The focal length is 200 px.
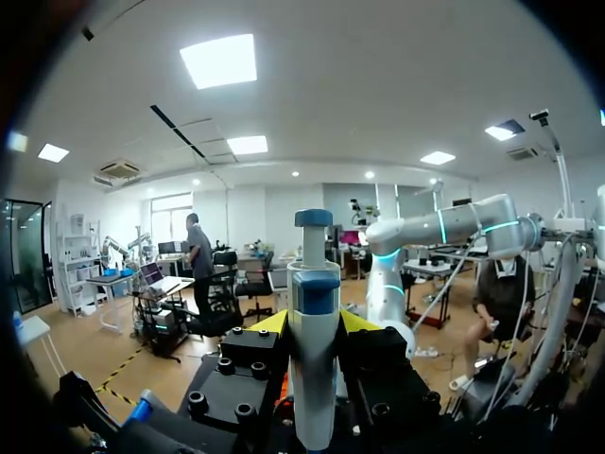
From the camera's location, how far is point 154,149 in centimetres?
215.4

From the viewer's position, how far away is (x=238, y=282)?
11.037 feet

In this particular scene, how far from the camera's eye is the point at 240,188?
4.998 meters

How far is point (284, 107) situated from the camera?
1.947 m

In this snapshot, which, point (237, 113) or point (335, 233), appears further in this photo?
point (335, 233)

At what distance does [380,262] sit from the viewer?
0.581 meters

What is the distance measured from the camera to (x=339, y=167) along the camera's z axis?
414.7cm

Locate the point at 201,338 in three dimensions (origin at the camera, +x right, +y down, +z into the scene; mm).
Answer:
(-1361, 1251, 1980)

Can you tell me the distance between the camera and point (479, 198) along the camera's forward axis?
453.8cm

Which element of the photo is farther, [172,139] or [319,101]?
[172,139]

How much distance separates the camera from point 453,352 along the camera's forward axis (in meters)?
1.365

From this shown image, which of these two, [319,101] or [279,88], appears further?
[319,101]

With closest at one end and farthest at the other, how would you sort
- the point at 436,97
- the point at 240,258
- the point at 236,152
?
the point at 436,97 < the point at 236,152 < the point at 240,258

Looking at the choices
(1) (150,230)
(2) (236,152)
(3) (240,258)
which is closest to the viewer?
(2) (236,152)

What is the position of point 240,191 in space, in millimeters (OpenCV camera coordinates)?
(-1892, -1200, 4995)

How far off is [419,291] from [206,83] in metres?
4.398

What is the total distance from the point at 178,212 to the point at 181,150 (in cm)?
299.5

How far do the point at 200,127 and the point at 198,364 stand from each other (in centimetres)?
273.9

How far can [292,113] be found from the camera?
6.851ft

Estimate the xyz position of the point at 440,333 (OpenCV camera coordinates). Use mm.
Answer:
(1488, 1115, 1773)

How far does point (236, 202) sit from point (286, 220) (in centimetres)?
142.5

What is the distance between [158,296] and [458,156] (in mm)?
5377

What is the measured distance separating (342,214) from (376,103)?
381.2cm
